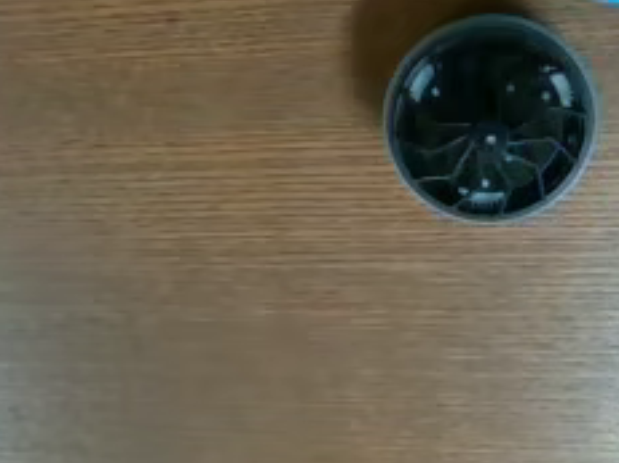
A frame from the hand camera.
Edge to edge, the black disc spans 5.0 cm.
